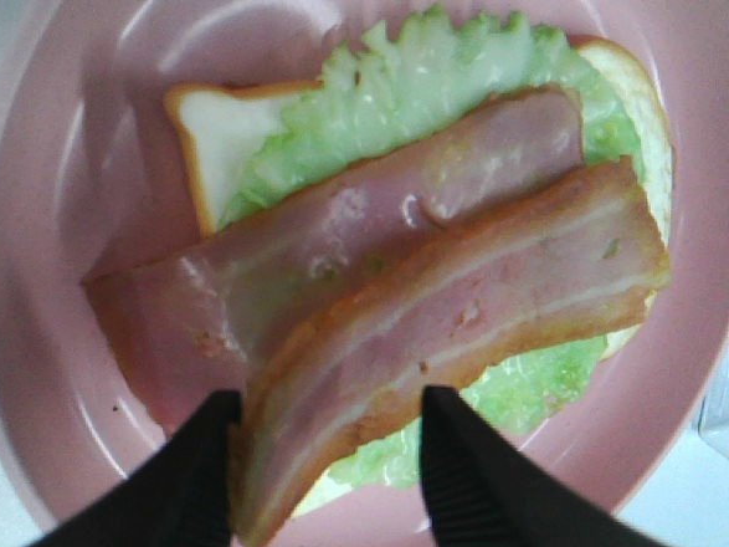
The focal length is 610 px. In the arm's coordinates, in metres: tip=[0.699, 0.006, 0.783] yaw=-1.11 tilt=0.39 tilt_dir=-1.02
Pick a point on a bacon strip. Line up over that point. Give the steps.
Bacon strip: pixel (561, 264)
Spot straight below the gripper: (328, 432)
Error right in the image: about 0.069 m
Error up in the image: about 0.022 m
Image right, in the arm's axes = (cos(yaw), sin(yaw)) = (cos(-1.11), sin(-1.11)) = (0.445, -0.896)
Image up, in the arm's axes = (-sin(yaw), cos(yaw)) = (0.896, 0.445)
Move = error right * image right + error up * image up = 0.069 * (0.445, -0.896) + 0.022 * (0.896, 0.445) = (0.050, -0.052) m
Goal = tip + move = (0.699, 0.006) + (0.050, -0.052) = (0.749, -0.046) m
Length of the move = sqrt(0.050^2 + (-0.052)^2) = 0.072 m
Lined up before the move (within 0.02 m)? 0.072 >= 0.02, so no
